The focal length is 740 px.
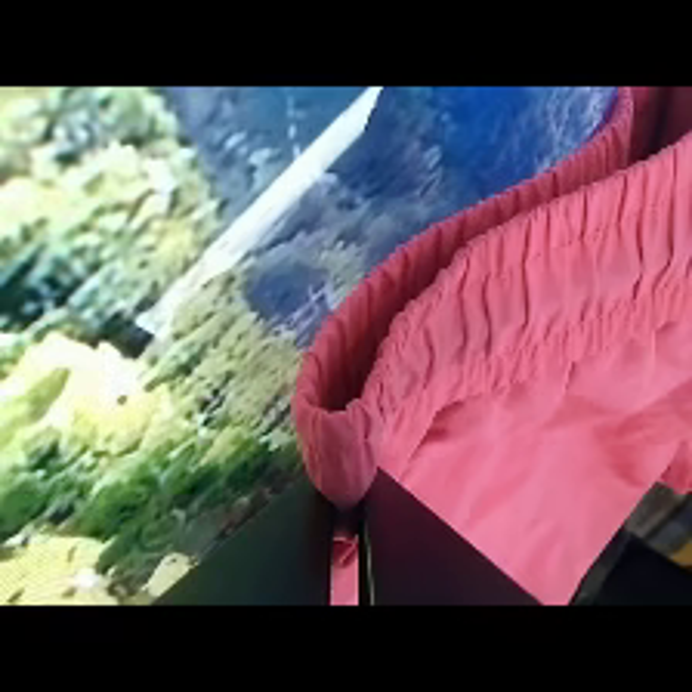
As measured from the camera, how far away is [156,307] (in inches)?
6.92

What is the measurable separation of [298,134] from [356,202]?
3.3 centimetres

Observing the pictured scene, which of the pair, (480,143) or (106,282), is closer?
(106,282)

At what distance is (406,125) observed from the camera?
0.695 ft

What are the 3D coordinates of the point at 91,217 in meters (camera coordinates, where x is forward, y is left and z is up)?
(0.154, 0.048, 0.029)

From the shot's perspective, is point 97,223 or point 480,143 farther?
point 480,143

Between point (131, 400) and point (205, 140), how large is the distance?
0.07m

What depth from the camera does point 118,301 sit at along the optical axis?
168mm

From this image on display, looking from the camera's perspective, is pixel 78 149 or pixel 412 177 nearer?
pixel 78 149

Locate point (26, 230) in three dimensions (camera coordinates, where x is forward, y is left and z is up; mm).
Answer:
(146, 58, 25)

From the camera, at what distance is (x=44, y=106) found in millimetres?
139

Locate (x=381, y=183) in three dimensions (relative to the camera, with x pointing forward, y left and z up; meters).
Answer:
(0.216, -0.017, 0.051)

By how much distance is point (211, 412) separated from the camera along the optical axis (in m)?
0.20

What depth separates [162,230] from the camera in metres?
0.17

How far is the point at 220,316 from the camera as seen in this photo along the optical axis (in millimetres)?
192

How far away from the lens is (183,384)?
0.19 metres

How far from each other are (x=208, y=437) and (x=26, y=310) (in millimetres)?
70

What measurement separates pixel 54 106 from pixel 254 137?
1.94 inches

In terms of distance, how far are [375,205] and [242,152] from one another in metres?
0.06

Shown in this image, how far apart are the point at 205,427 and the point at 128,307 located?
0.160 feet

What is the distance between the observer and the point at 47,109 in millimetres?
139
